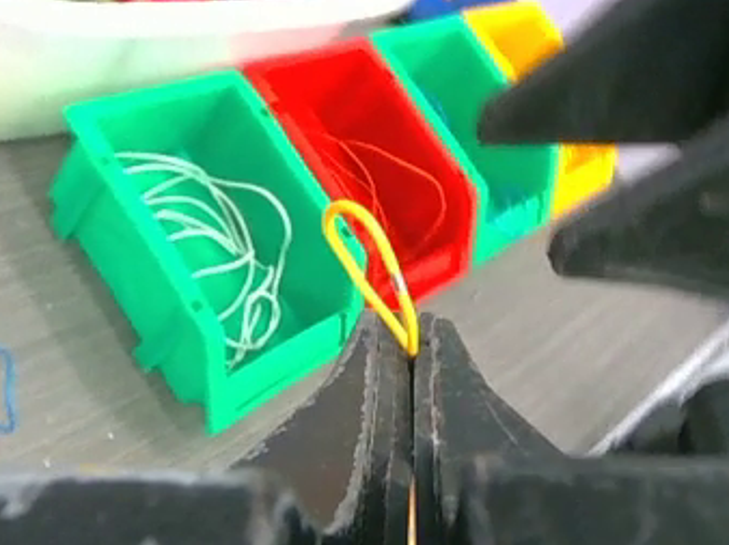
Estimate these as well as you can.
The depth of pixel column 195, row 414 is 48.4 cm.
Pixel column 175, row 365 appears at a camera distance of 46.3 cm.
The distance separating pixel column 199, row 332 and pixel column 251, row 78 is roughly 17.4 cm.
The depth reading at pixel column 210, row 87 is 49.4 cm.
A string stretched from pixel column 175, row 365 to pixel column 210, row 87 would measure 16.0 cm.
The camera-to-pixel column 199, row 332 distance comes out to 42.1 cm.
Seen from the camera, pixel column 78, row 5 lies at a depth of 37.9 cm.
